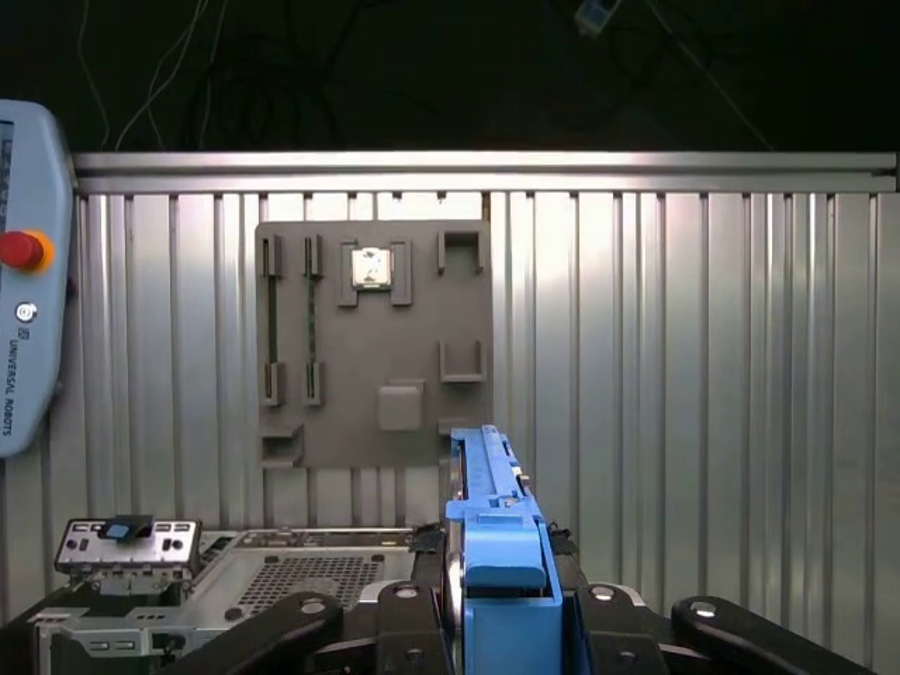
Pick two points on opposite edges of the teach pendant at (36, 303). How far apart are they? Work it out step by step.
Physical size ~ 27.2 cm
Opposite edges: (36, 106), (36, 433)
Size in pixels = 433 - 106 = 327 px
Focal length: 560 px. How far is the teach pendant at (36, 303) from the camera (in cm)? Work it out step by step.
Depth = focal length * physical size / size in pixels = 560 * 27.2 / 327 = 46.6 cm
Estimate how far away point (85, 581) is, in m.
0.38
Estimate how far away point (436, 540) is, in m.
0.14
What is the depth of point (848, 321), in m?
0.51
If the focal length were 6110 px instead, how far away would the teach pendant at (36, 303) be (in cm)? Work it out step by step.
Depth = focal length * physical size / size in pixels = 6110 * 27.2 / 327 = 508.2 cm
